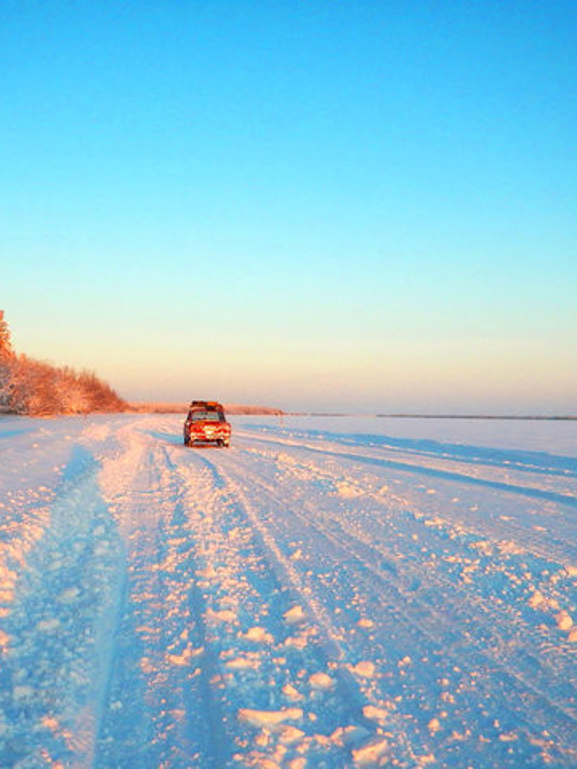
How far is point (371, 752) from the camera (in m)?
2.90
